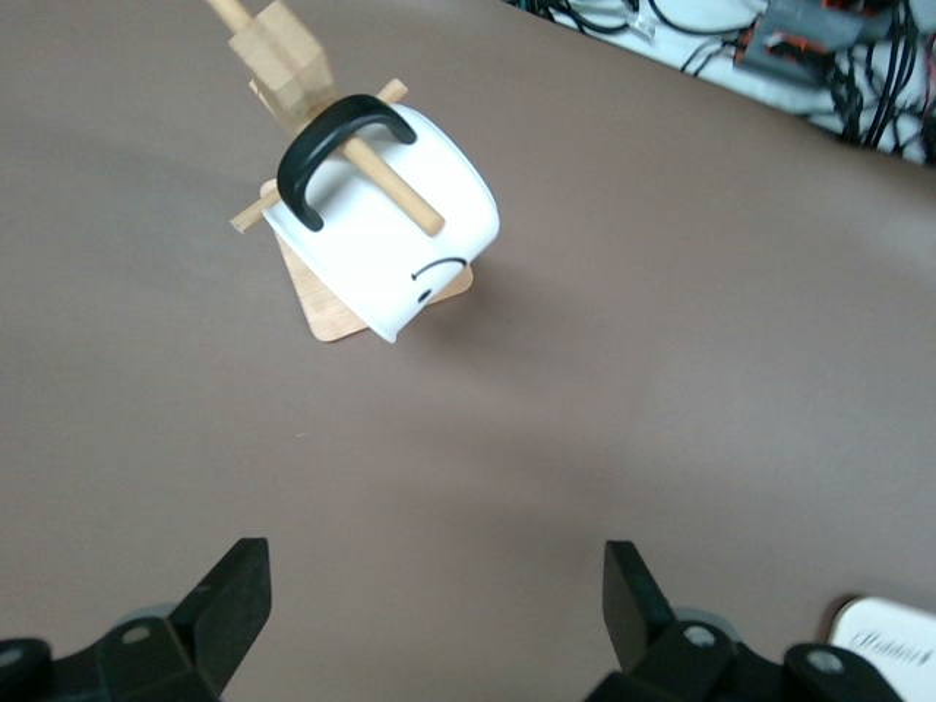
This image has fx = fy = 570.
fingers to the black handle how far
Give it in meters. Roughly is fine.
0.18
